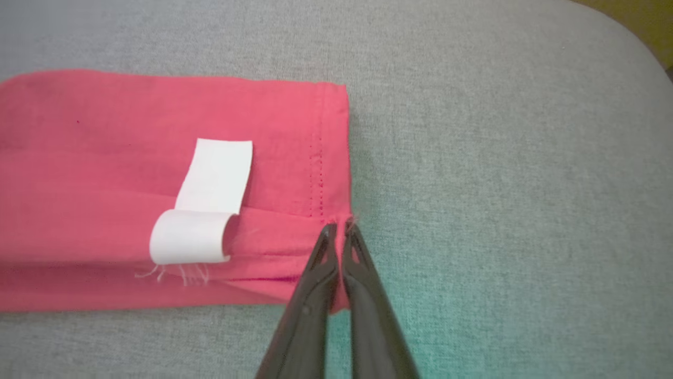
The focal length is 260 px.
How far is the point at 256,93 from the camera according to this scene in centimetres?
15.7

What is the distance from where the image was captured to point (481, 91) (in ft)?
0.572

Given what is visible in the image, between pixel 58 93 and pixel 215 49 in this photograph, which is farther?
pixel 215 49

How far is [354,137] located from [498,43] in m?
0.151

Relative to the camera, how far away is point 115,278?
0.380 feet

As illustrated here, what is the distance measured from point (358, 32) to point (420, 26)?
0.051 meters

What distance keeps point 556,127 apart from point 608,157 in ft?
0.126

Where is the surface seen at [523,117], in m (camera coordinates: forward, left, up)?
(0.168, -0.123, 0.062)

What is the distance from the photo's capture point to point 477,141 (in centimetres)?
15.9

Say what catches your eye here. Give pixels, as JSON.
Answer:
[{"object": "white label", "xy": [218, 174]}]

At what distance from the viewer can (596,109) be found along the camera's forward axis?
17.8 cm

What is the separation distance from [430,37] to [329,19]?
0.263ft

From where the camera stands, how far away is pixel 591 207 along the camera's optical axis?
0.148 metres

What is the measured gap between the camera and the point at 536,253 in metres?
0.138

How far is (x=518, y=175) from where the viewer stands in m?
0.152

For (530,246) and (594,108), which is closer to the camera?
(530,246)

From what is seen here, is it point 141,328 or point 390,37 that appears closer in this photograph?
point 141,328

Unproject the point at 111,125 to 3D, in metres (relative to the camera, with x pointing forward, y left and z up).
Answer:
(0.144, 0.129, 0.049)
